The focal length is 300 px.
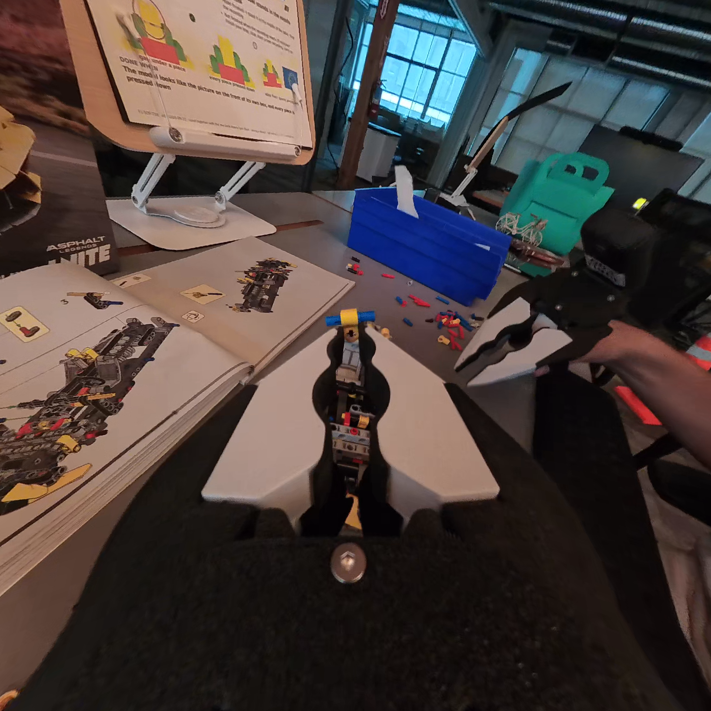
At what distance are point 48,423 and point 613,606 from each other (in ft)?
0.902

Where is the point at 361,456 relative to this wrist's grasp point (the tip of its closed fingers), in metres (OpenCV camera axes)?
(0.004, 0.086, 0.060)

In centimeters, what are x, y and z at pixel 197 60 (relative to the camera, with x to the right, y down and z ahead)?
(-17.5, -32.6, 32.9)

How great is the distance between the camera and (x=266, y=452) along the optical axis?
7.3cm

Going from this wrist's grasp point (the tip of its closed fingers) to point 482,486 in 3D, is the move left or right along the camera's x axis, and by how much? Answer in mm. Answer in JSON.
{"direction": "right", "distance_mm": 28}

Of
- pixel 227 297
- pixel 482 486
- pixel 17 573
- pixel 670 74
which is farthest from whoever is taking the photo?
pixel 670 74

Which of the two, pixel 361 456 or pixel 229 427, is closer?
pixel 229 427

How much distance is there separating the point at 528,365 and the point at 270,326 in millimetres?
268

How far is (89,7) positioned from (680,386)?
0.658m

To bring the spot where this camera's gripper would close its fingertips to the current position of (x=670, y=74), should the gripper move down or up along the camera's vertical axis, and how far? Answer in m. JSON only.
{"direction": "up", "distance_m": 4.233}

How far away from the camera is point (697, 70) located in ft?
13.901

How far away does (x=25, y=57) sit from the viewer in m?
0.207

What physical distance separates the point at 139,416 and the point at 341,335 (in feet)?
0.562

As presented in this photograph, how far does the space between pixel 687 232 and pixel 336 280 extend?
1281mm

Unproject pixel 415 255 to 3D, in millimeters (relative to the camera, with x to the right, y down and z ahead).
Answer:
(108, -180, 537)

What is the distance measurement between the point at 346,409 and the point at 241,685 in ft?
0.680

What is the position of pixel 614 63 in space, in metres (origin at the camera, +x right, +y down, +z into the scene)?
(4.249, -4.795, 4.893)

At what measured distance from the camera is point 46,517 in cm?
15.8

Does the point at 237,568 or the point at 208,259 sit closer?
the point at 237,568

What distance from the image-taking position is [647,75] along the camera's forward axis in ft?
15.511

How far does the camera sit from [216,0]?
1.098 ft

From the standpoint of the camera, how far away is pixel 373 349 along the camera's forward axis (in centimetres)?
11.7

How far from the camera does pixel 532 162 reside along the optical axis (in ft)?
4.001

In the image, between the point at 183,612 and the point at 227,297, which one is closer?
the point at 183,612

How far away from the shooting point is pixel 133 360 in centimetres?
23.1

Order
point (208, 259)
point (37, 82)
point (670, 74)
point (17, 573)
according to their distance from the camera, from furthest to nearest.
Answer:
point (670, 74), point (208, 259), point (37, 82), point (17, 573)

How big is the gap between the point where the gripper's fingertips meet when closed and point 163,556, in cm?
11.6
